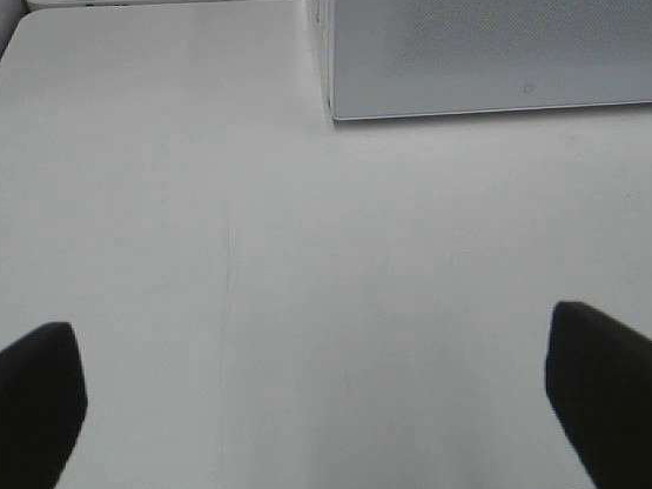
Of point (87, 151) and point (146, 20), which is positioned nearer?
point (87, 151)

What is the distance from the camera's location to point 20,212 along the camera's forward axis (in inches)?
19.24

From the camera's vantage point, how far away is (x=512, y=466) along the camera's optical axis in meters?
0.36

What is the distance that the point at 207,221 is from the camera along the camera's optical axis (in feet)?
1.57

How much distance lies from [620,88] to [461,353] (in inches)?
12.12

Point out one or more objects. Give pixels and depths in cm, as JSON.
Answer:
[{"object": "microwave", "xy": [509, 39], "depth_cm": 48.0}]

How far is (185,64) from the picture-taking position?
608mm

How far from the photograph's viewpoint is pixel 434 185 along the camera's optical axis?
19.57 inches

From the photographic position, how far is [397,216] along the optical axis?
477 mm

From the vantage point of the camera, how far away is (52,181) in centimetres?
51.0

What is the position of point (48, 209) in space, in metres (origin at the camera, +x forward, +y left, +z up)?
(0.490, 0.234, 0.030)

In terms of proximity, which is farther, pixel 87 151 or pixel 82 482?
pixel 87 151

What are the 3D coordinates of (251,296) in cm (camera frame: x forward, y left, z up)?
(43.5, 5.5, -3.9)

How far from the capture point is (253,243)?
1.520 feet

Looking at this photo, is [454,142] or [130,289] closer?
[130,289]

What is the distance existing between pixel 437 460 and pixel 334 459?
6.3 cm

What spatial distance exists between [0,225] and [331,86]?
302mm

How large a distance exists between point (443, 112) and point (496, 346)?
0.23 meters
